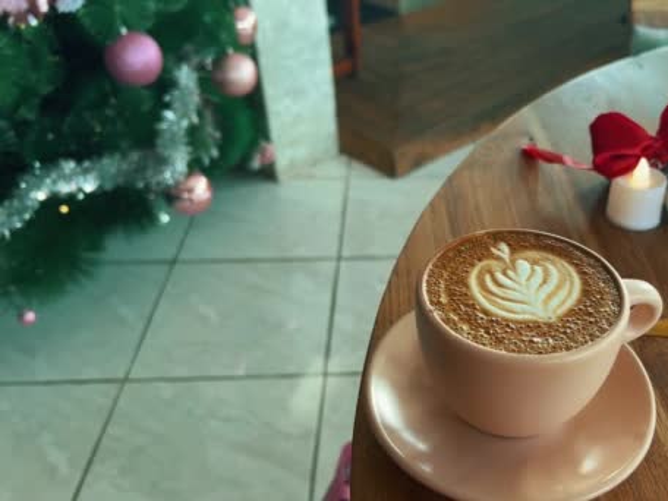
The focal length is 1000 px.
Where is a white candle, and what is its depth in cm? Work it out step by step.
Location: (637, 198)
Edges: (623, 227), (652, 169)
Apparent size = √((652 - 623)² + (227 - 169)²) = 65 px
True size ≈ 4.4 cm
Depth = focal length · true size / apparent size = 1000 · 4.4 / 65 = 67.7 cm
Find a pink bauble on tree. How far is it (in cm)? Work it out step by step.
Location: (135, 59)
Edges: (106, 54), (163, 63)
Apparent size = √((163 - 106)² + (63 - 54)²) = 58 px
True size ≈ 6.2 cm
Depth = focal length · true size / apparent size = 1000 · 6.2 / 58 = 106.9 cm
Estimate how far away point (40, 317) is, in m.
1.256
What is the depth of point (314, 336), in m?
1.227
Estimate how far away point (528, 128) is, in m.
0.772
